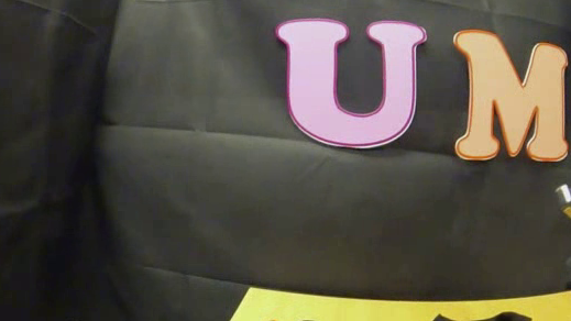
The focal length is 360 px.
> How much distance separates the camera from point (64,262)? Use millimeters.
567 mm
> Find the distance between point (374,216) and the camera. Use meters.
0.70 m
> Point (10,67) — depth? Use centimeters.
38 cm
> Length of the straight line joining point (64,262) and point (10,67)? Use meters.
0.45 m
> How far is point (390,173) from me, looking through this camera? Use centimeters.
69 cm
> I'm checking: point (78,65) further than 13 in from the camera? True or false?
true
